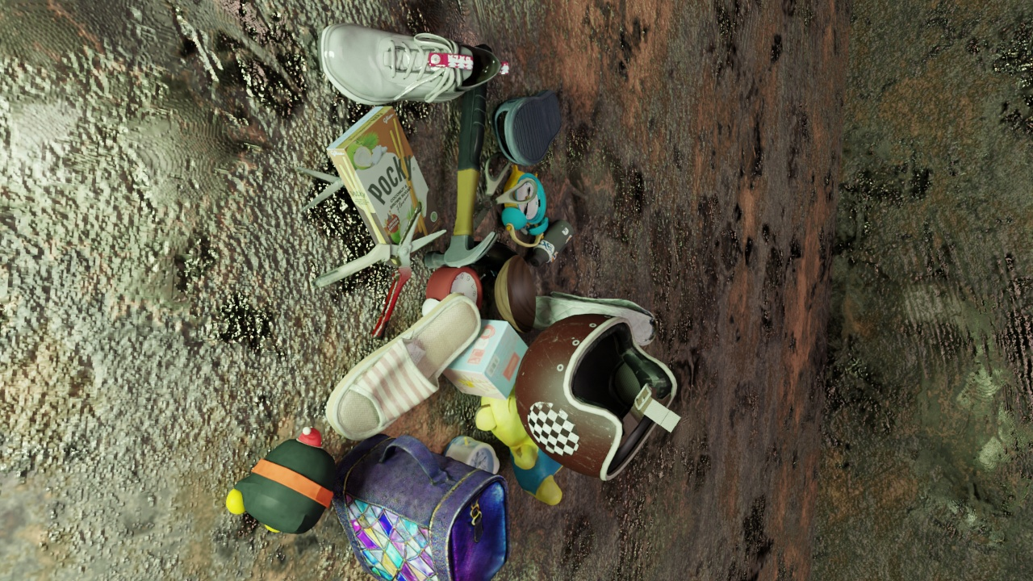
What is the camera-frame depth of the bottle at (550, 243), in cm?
128.1
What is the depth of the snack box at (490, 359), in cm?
111.8
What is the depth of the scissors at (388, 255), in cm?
96.6
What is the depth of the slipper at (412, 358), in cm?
100.2
